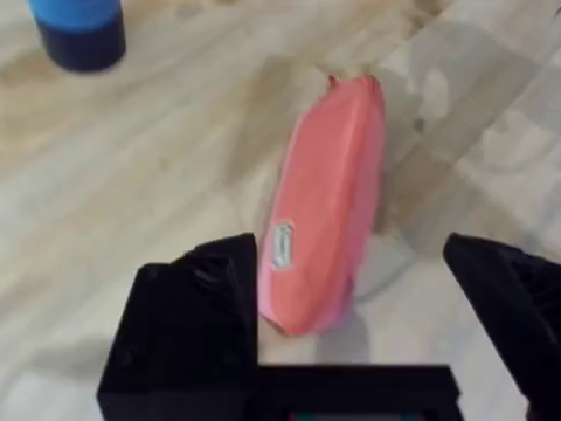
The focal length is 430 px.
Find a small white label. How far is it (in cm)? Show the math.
Pixel: (283, 229)
Edges: (282, 223), (282, 269)
Span in the image = 269 - 223 = 46 px
True span ~ 3.8 cm
Distance = focal length * true span / span in the image = 430 * 3.8 / 46 = 35.5 cm
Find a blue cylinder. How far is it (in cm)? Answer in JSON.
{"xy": [80, 23], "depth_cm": 34.8}
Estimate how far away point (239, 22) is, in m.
0.462
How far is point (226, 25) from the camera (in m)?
0.457
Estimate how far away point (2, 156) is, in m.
0.358
